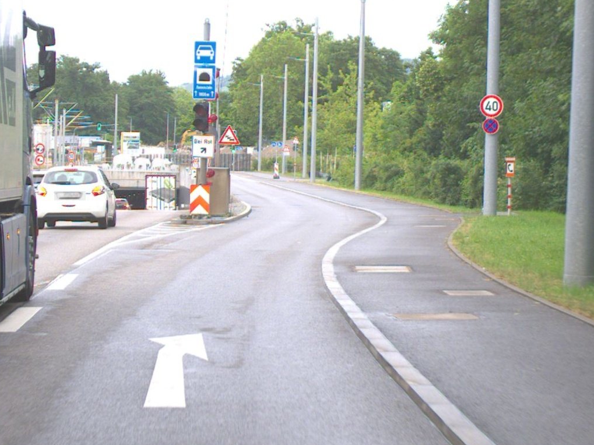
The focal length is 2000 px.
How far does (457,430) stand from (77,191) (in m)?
34.3

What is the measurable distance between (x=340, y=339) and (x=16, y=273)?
312cm

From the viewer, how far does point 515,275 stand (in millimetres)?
24072

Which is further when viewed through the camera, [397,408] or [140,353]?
[140,353]

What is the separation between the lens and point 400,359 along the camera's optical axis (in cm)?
1481

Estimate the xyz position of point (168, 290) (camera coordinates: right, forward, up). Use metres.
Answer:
(-1.48, 23.05, -0.79)

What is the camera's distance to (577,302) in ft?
64.9

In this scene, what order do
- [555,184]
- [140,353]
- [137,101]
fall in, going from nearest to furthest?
[140,353] → [137,101] → [555,184]

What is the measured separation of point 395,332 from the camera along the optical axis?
56.0 ft

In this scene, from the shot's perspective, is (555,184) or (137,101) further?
(555,184)

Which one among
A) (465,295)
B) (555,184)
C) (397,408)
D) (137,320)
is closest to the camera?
(397,408)

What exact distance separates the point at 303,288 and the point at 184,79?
29.1m

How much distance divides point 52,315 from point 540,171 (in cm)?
3990

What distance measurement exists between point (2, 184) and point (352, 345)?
320 cm

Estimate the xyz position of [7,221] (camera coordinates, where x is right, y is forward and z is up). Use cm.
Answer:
(-254, 1747, 1)

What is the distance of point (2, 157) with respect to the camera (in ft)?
54.1

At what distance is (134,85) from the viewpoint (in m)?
52.1

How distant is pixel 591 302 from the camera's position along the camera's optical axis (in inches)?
770

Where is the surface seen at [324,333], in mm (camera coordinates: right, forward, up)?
(246, 17727, -974)

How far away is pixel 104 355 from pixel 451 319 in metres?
4.30

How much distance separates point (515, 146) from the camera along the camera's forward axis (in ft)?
210

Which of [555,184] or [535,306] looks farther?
[555,184]

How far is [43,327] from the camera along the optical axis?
17.9 m
